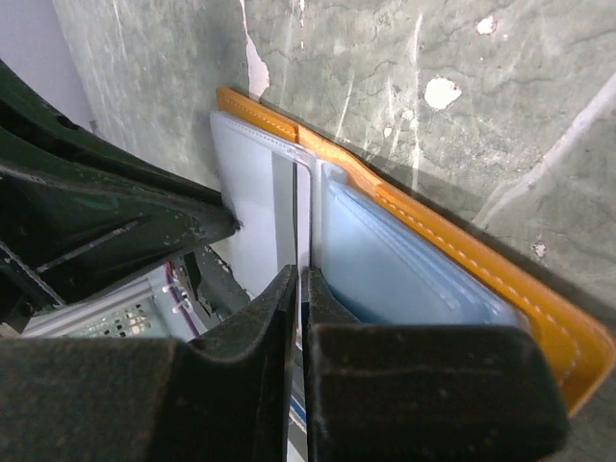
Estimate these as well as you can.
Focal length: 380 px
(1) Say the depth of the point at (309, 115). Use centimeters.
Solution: 12.1 cm
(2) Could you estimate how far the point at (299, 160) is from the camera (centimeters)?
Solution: 12.5 cm
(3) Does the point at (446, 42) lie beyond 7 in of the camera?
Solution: No
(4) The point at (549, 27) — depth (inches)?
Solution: 2.4 in
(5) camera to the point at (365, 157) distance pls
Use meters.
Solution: 0.107 m
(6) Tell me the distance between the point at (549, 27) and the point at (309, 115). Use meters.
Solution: 0.073 m
